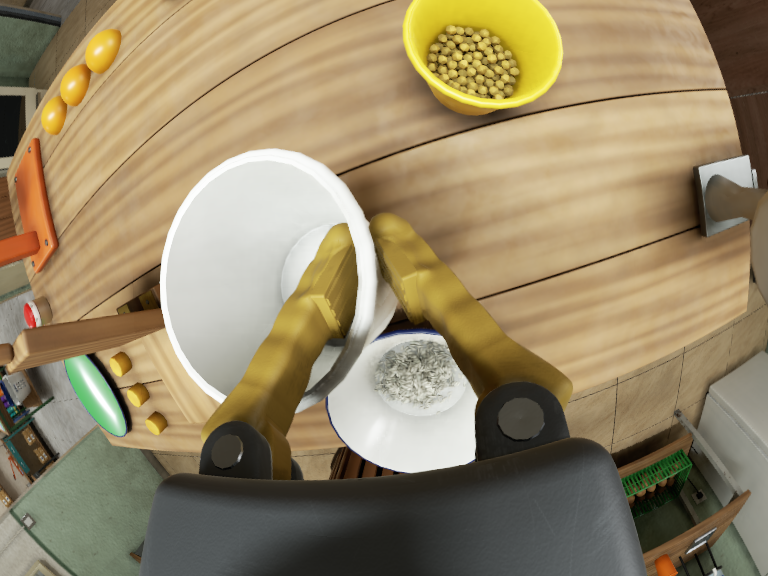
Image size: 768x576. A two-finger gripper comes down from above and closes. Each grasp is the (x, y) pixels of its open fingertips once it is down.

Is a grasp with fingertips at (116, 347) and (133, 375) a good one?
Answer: Yes

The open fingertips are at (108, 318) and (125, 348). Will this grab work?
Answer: No

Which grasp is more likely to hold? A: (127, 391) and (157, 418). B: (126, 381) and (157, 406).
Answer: B

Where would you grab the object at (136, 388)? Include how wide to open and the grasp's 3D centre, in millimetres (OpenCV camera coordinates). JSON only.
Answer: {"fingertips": [[132, 379], [151, 404]], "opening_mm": 54, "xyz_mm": [-410, 177, 412]}

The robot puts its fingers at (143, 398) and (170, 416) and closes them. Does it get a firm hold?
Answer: No

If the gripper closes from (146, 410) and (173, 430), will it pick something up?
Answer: Yes

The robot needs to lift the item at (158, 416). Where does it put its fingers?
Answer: [[149, 408], [169, 431]]

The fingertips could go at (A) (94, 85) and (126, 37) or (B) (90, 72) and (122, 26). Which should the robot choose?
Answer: B

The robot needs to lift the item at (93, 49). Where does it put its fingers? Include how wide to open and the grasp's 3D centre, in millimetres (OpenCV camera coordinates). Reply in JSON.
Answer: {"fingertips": [[92, 76], [121, 27]], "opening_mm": 88, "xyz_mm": [-400, -339, 241]}

